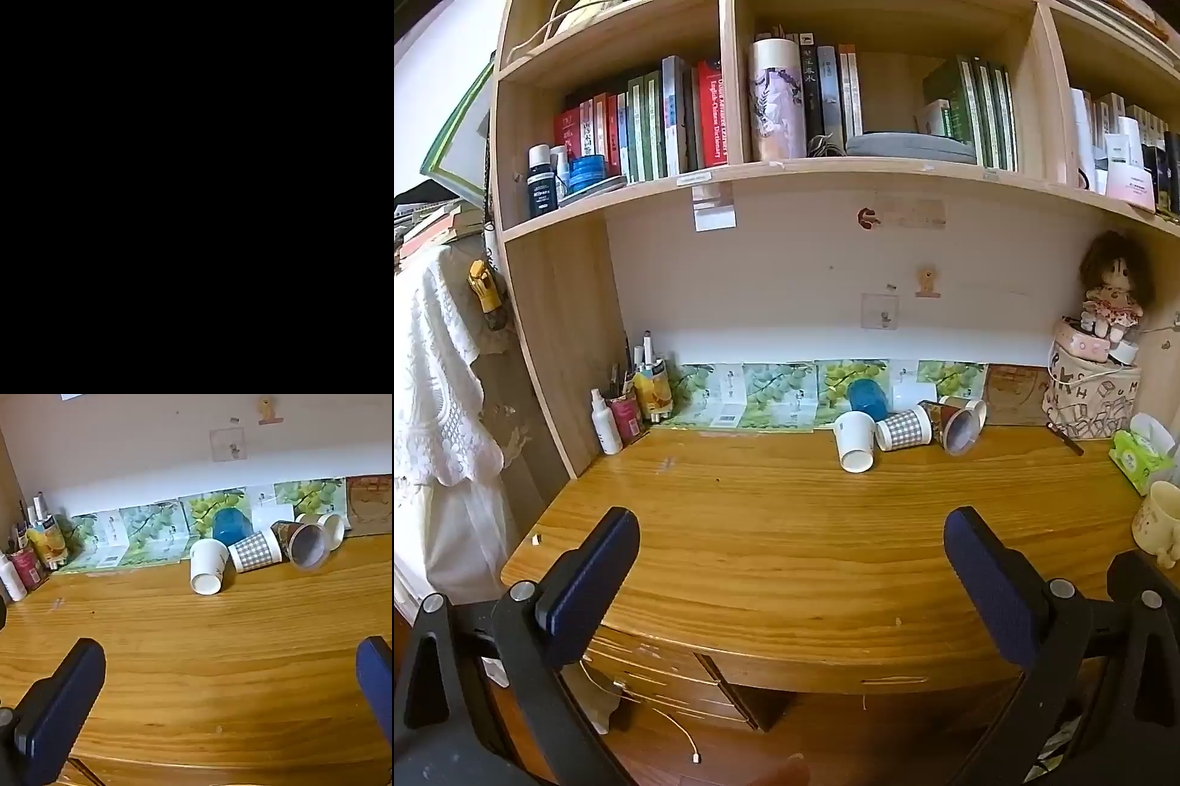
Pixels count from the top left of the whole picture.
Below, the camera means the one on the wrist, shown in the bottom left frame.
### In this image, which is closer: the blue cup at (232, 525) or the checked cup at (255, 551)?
checked cup

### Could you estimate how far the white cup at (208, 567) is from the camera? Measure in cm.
59.6

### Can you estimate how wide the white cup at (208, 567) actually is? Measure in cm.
6.1

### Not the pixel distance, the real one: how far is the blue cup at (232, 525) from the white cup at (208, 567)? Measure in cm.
15.7

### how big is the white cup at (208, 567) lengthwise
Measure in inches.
4.0

